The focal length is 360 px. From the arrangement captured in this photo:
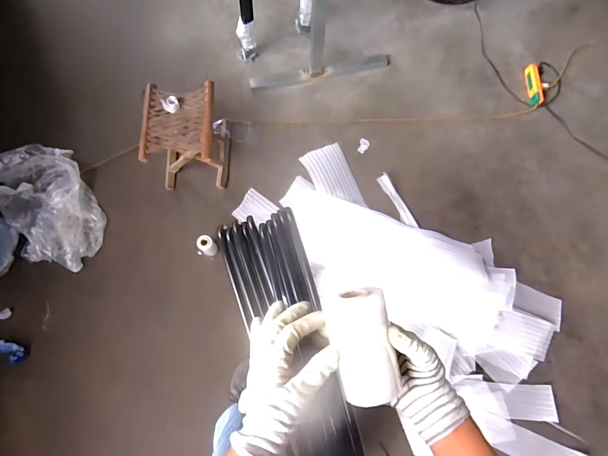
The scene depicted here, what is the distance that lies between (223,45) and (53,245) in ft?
3.59

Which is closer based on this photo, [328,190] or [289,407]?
[289,407]

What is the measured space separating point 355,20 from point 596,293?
4.935ft

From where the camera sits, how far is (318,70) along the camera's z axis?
1535 mm

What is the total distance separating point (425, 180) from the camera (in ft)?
4.75

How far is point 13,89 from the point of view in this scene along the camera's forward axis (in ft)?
4.96

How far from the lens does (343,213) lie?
1.39 meters

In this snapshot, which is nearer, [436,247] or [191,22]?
[436,247]

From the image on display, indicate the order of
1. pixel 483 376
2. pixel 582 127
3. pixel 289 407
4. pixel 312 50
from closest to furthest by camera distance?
pixel 289 407, pixel 483 376, pixel 312 50, pixel 582 127

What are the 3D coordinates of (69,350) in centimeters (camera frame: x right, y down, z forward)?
(-85.4, 44.6, 131.5)

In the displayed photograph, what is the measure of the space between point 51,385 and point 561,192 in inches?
81.28

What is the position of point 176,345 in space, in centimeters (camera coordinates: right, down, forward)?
(-50.2, 46.4, 142.3)

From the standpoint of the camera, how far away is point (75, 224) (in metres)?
1.35

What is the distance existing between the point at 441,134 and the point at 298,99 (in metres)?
0.63

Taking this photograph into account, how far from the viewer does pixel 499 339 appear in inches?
49.64

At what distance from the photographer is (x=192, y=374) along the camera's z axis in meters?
1.41

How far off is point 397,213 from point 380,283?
0.28 m

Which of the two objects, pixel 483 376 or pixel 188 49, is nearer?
pixel 483 376

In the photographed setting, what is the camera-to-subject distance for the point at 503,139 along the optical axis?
151.3 centimetres

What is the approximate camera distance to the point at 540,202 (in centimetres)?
146.1

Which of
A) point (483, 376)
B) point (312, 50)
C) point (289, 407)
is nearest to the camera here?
point (289, 407)

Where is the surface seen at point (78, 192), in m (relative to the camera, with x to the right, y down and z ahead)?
(-0.866, -0.137, 1.387)

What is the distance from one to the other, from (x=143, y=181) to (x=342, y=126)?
0.84 m
